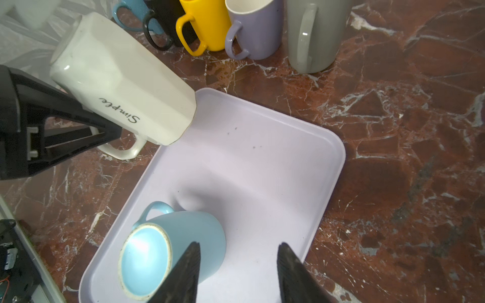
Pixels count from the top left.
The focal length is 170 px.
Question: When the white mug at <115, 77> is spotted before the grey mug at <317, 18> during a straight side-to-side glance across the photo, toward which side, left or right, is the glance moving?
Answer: right

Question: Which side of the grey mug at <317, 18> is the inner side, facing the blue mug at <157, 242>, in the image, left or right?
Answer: left

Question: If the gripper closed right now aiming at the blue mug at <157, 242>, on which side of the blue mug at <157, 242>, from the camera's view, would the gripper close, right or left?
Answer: right

